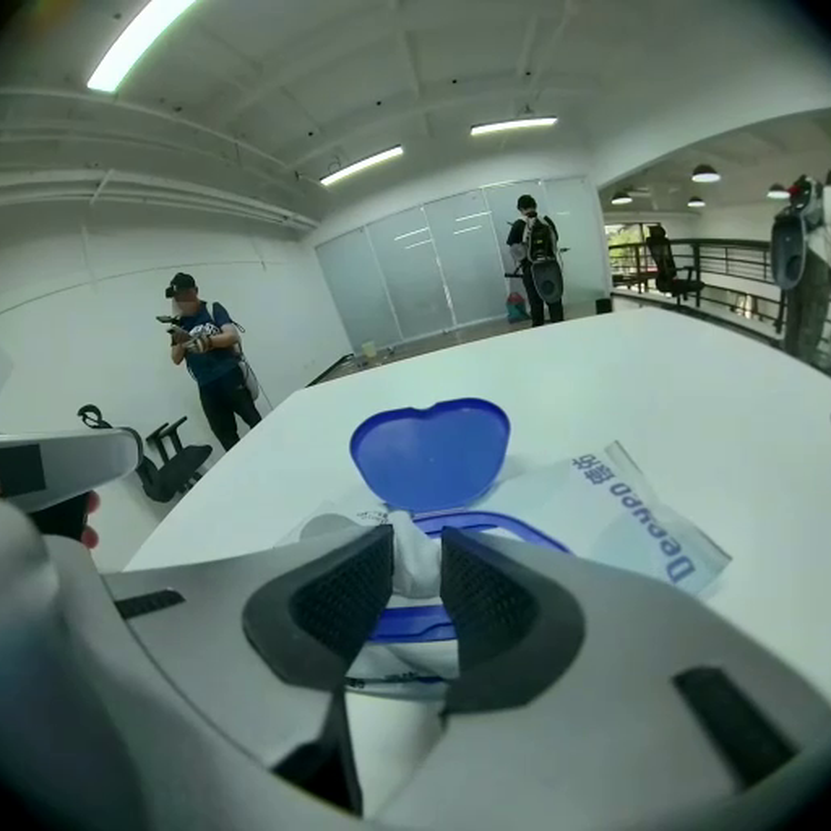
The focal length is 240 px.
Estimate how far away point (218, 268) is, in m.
2.280
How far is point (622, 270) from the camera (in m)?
3.580
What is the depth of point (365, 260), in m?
4.068
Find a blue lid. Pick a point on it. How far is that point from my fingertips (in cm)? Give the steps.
Where the fingertips would meet: pixel (402, 527), depth ~ 10.7 cm
Blue lid: pixel (437, 456), depth ~ 16.1 cm
Ahead = object depth - fingertip depth = 16.1 - 10.7 = 5.4 cm
Right of the fingertips ~ 2.0 cm
Down from the fingertips ~ -2.3 cm
Total distance = sqrt(ahead**2 + right**2 + down**2) = sqrt(5.4**2 + 2.0**2 + (-2.3)**2) = 6.2 cm
